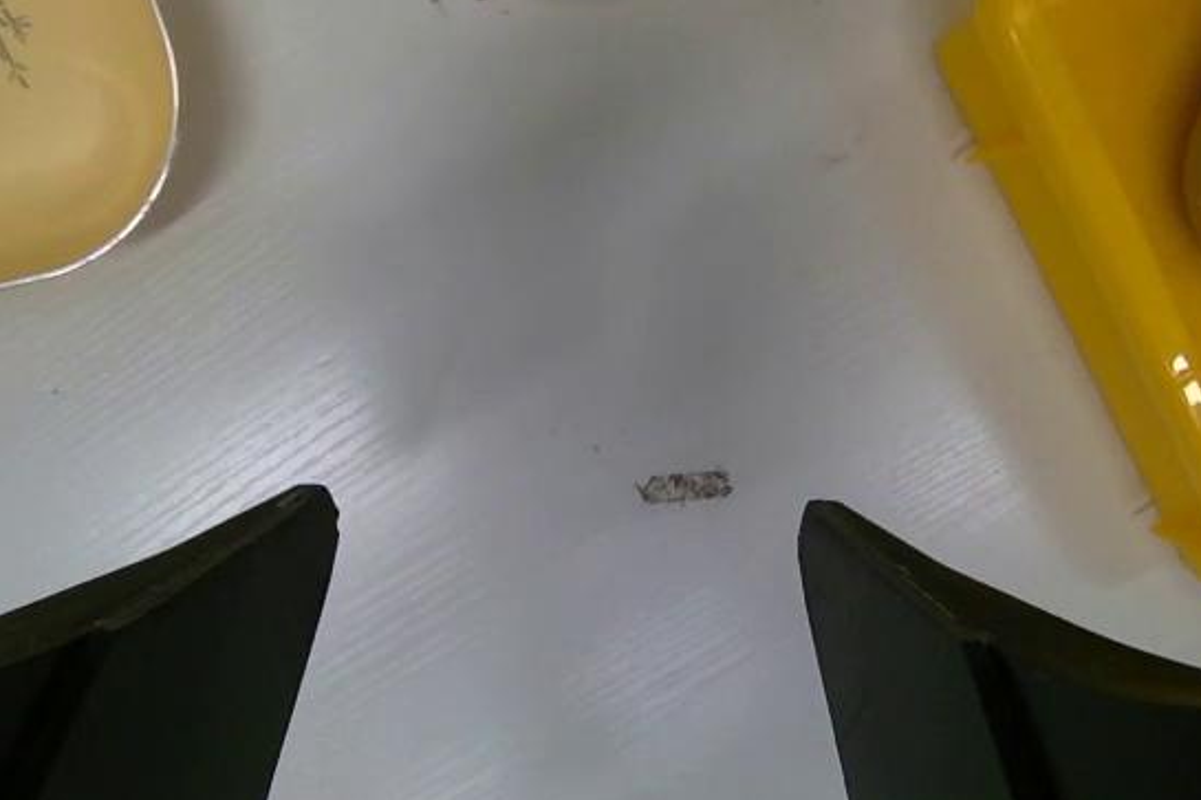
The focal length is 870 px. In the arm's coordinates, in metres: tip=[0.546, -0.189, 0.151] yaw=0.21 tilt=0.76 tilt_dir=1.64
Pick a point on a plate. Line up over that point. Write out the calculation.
Plate: pixel (31, 53)
Going straight down, the gripper lands at: (525, 414)
Gap right in the image ≈ -0.138 m
Gap up in the image ≈ 0.103 m
Image right, in the arm's axes = (cos(yaw), sin(yaw)) = (cos(0.21), sin(0.21)) = (0.978, 0.208)
Image up, in the arm's axes = (-sin(yaw), cos(yaw)) = (-0.208, 0.978)
Move = gap right · image right + gap up · image up = -0.138 · (0.978, 0.208) + 0.103 · (-0.208, 0.978) = (-0.156, 0.072) m
New position = tip + move = (0.546, -0.189) + (-0.156, 0.072) = (0.390, -0.117) m
Distance to move = √((-0.156)² + 0.072²) = 0.172 m
Lined up to begin with (within 0.02 m)? 0.172 ≥ 0.02, so no
